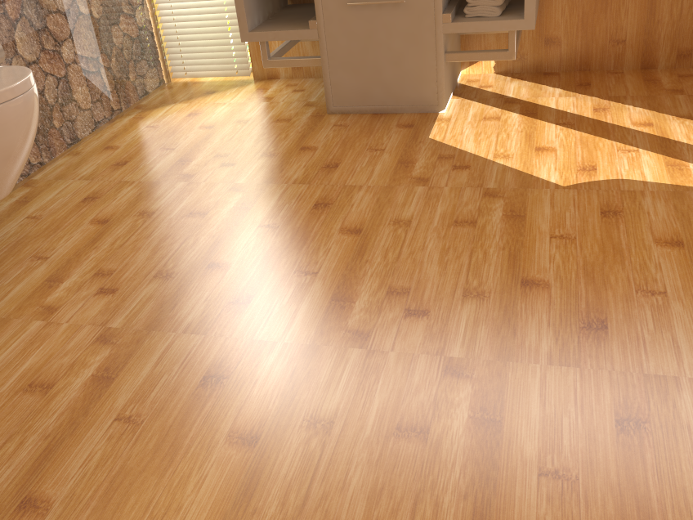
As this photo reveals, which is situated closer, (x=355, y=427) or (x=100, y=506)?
(x=100, y=506)

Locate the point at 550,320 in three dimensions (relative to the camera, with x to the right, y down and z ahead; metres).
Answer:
(0.45, 0.13, 1.62)

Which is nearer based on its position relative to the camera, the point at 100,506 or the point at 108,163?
the point at 100,506

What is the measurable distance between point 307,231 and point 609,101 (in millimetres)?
1386

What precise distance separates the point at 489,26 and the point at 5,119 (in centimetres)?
167

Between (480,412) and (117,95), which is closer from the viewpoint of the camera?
(480,412)

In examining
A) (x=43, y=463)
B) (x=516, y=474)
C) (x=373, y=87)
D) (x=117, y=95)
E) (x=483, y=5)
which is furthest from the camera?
(x=117, y=95)

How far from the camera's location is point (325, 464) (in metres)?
1.31

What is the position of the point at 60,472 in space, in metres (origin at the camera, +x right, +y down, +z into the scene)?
(-0.54, 0.40, 1.35)

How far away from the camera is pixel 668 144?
93.4 inches

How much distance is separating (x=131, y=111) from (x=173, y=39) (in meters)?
0.48

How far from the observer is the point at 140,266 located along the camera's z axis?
2013mm

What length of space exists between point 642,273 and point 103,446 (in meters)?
1.27

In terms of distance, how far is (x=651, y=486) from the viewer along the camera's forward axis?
3.96 ft

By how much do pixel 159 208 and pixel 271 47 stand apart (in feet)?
4.53

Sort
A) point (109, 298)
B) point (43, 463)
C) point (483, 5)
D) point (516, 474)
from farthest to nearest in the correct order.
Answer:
point (483, 5) > point (109, 298) > point (43, 463) > point (516, 474)

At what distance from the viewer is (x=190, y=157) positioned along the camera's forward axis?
8.86 ft

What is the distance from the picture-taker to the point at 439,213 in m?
2.11

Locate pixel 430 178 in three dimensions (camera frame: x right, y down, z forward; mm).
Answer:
(268, -260, 2327)

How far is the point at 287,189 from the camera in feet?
7.76

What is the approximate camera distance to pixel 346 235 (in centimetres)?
206

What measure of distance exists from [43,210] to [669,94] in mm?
2309

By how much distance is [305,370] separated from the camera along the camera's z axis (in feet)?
5.08
